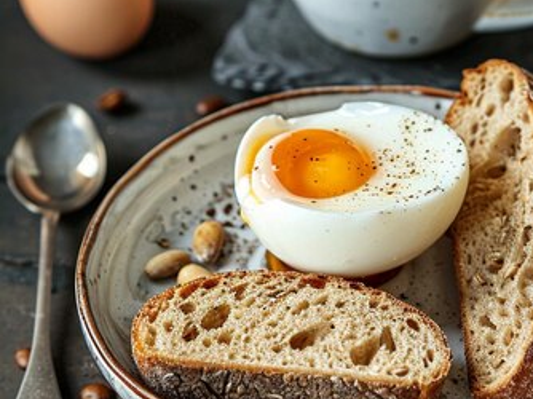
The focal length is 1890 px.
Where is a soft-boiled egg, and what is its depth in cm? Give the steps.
Pixel: (350, 185)
Endpoints: (236, 193), (468, 179)
Apparent size = √((468 − 236)² + (193 − 179)²) = 232 px
True size ≈ 6.2 cm
Depth = focal length × true size ÷ apparent size = 1890 × 6.2 ÷ 232 = 50.5 cm
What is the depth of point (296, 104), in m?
0.566
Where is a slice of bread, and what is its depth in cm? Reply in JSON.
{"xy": [521, 238], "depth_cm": 50.7}
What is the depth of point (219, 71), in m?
0.615
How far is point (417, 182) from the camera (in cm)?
50.5
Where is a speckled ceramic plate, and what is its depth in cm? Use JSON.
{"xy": [422, 283], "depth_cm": 52.6}
